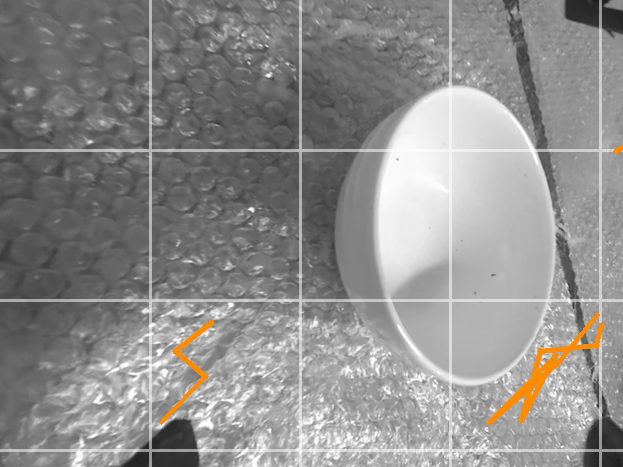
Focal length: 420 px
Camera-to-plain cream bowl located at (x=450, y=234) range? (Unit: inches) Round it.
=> 9 inches
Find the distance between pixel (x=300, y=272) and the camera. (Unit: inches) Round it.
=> 8 inches
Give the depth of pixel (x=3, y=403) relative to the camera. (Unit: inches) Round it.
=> 6 inches
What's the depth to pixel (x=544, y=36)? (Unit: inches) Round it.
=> 12 inches
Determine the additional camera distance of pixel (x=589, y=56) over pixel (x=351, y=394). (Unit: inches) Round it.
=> 5 inches
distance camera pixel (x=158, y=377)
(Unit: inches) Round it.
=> 7 inches
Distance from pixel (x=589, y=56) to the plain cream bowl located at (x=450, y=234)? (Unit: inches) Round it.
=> 11 inches
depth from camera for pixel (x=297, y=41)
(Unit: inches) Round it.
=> 8 inches
